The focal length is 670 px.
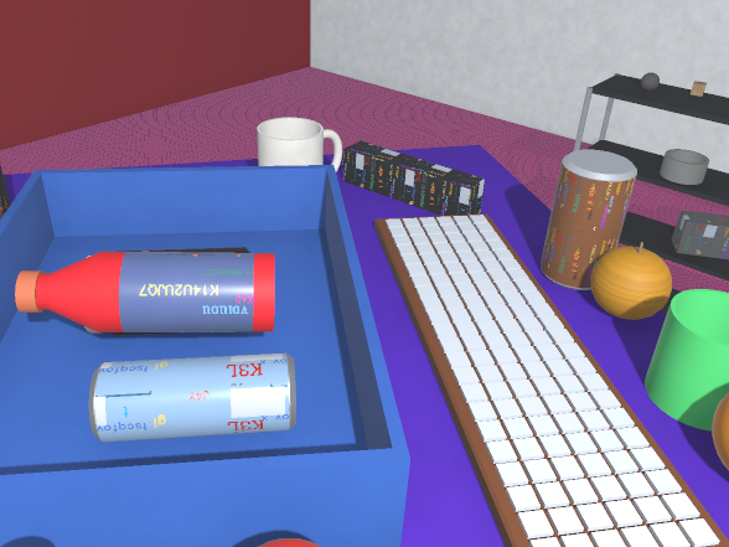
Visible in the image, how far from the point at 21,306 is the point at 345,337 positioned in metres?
0.250

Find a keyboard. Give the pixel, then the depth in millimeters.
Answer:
(544, 419), 483 millimeters

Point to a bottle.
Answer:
(158, 292)

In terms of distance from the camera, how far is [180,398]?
0.439 meters

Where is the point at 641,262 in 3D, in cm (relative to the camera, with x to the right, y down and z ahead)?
(23.9, -1.0, 58.9)

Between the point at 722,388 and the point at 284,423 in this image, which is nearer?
the point at 284,423

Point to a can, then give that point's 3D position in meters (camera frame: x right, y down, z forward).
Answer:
[192,397], at (-0.113, 0.081, 0.440)

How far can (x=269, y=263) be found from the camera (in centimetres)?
48.7

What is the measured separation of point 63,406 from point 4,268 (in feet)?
0.480

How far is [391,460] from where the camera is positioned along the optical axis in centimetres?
36.8

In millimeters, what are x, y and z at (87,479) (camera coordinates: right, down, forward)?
(-143, 106, 346)

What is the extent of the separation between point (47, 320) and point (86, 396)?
0.364ft

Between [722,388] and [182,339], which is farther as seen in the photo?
[182,339]

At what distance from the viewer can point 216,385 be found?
445mm

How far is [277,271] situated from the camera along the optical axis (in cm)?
65.6

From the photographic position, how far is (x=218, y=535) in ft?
1.250

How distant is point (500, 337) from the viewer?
56.0 cm

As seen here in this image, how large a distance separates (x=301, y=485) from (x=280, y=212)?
0.393 metres

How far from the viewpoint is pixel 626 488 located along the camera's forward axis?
43.5cm
